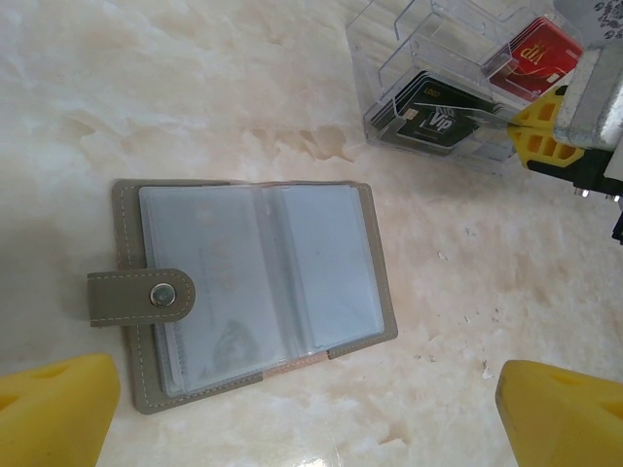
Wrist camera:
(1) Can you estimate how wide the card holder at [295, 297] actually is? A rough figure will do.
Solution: 0.10 meters
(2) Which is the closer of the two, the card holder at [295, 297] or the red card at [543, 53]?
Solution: the card holder
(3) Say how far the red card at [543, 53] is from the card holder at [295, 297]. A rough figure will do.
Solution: 0.30 meters
